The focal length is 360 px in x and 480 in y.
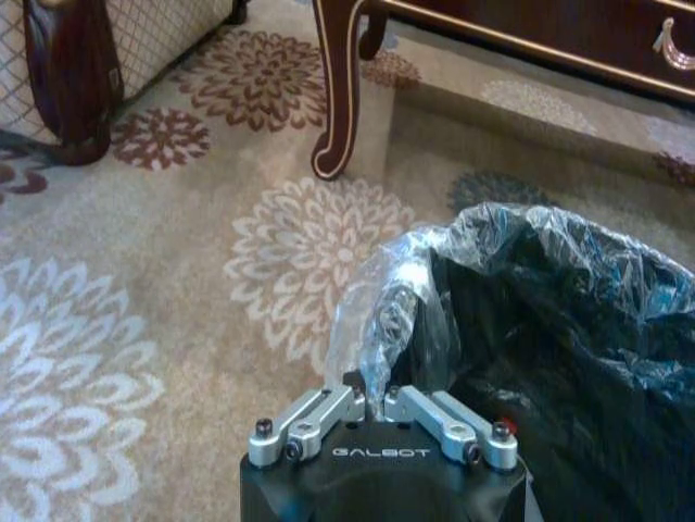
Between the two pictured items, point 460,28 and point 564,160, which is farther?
point 564,160

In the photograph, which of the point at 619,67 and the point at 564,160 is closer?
the point at 619,67

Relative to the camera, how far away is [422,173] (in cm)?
92.0

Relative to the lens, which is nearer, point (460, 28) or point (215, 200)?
point (460, 28)

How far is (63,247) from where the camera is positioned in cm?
58.8

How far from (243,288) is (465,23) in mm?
528

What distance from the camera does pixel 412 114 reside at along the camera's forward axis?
3.648 feet

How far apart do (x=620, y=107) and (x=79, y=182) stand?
1.942m

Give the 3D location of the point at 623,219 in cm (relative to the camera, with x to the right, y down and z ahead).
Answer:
(74.7, -8.7, 96.4)

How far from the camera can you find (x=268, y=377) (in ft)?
1.697

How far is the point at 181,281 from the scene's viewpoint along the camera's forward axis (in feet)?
1.938

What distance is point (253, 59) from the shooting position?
1.137 metres

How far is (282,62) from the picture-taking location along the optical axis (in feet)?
3.813

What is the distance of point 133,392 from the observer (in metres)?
0.471

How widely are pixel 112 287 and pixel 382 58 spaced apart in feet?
3.706

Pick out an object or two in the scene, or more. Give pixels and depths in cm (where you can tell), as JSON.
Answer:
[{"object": "curved table leg", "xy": [342, 88], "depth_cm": 71.9}, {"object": "liner", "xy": [375, 327]}]

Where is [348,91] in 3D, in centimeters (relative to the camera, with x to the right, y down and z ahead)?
(-0.9, -26.0, 72.2)

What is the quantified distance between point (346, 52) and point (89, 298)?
1.790 ft
